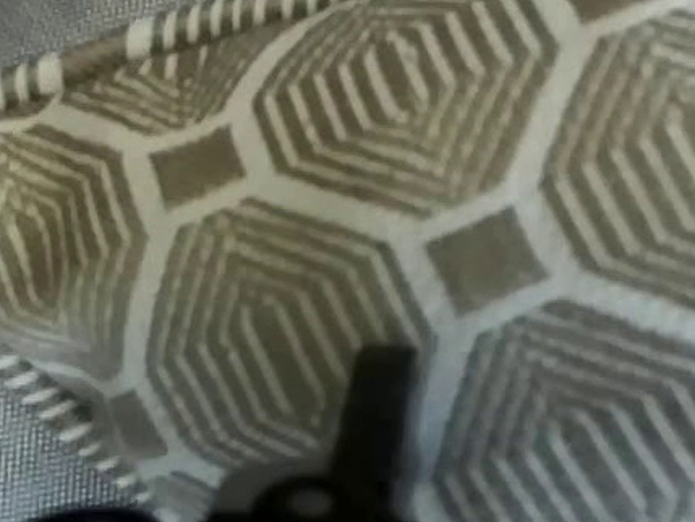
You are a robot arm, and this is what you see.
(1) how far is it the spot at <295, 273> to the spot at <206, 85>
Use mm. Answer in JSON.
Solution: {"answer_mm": 38}
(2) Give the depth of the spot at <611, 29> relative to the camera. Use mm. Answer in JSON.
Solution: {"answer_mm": 171}
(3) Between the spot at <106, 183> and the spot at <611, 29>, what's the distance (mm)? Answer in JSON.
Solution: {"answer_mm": 80}
